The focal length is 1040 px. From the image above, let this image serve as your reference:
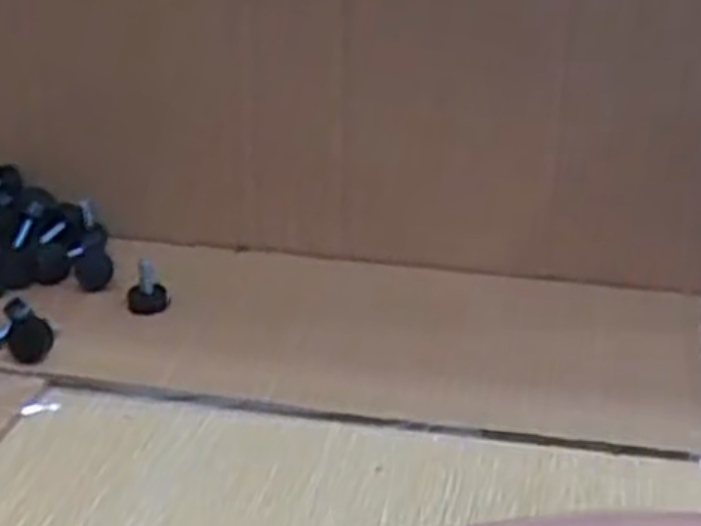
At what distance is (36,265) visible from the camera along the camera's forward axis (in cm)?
69.6

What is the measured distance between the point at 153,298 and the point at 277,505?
200 mm

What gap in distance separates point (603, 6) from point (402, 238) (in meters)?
0.228

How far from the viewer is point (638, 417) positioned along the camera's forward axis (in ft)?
1.803

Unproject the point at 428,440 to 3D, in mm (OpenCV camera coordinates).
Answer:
(41, 94, 553)

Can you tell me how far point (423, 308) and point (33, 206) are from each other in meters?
0.270

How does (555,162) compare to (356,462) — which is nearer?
(356,462)

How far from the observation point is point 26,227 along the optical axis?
2.275 ft

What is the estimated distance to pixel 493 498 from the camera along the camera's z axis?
0.517m

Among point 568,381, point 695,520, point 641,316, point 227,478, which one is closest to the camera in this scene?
point 695,520

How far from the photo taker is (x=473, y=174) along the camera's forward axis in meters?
0.743

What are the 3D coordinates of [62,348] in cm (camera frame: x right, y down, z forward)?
(-17.3, 5.1, 62.1)

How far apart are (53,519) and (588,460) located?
0.267 metres

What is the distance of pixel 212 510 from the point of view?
0.505 metres

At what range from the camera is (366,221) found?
76.2 centimetres

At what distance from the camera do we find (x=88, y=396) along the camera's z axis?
594mm

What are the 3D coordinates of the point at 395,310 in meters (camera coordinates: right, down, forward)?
(0.028, 0.029, 0.649)

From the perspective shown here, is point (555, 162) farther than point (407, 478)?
Yes

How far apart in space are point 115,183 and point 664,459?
42.9 cm

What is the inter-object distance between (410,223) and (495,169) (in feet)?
0.244

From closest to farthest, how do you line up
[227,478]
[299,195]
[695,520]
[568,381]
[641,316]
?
1. [695,520]
2. [227,478]
3. [568,381]
4. [641,316]
5. [299,195]

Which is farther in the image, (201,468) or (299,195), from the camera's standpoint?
(299,195)

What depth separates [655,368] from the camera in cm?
59.2
